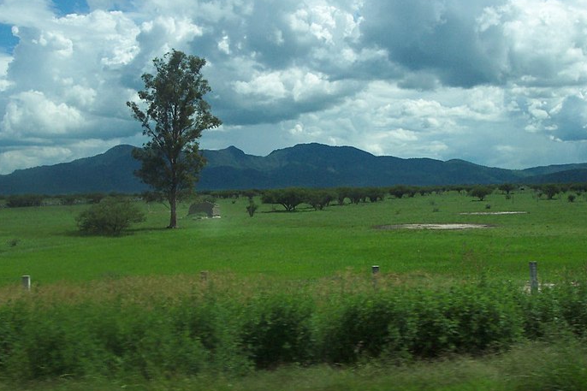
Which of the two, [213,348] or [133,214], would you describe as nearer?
[213,348]

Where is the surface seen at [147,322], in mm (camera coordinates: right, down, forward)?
(-2424, 2105, 10038)

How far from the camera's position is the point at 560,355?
8470 mm

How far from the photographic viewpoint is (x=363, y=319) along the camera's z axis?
10530 mm

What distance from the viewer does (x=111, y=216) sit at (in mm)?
56657

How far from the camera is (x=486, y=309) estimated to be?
34.9 feet

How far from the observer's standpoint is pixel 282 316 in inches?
416

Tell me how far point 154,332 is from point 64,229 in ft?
183

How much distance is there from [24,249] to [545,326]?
39.1m

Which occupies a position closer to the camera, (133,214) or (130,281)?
(130,281)

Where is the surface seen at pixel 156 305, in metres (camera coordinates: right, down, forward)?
(-2.62, 2.09, 11.50)

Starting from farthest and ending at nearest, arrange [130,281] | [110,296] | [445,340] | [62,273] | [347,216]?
[347,216] > [62,273] > [130,281] > [110,296] > [445,340]

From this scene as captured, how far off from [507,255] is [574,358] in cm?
2257

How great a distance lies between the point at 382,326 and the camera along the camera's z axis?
1045 cm

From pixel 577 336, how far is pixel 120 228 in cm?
5150

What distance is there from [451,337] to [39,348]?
6.78 metres

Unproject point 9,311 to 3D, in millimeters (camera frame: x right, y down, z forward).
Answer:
(-5259, 2142, 11219)

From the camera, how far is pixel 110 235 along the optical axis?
5522 cm

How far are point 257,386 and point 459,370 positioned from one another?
2978 mm

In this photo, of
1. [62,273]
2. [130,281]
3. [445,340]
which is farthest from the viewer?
[62,273]

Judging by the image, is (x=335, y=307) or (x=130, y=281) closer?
(x=335, y=307)

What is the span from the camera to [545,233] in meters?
42.5

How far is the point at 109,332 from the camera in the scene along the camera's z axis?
10.0 meters
